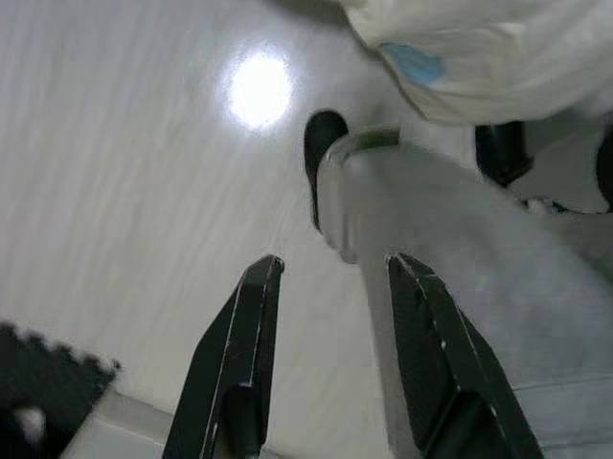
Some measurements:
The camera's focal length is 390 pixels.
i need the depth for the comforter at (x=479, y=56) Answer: Maybe 313 mm.
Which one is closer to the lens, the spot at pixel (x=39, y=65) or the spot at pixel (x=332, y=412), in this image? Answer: The spot at pixel (x=39, y=65), by the look of it.
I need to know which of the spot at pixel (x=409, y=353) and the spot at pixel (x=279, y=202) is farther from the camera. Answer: I'd go with the spot at pixel (x=279, y=202).
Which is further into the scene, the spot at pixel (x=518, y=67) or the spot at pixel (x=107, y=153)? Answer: The spot at pixel (x=107, y=153) is further.
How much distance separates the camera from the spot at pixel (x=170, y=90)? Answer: 557 mm.
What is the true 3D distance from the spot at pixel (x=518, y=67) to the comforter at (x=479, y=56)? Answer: It comes to 31 mm.
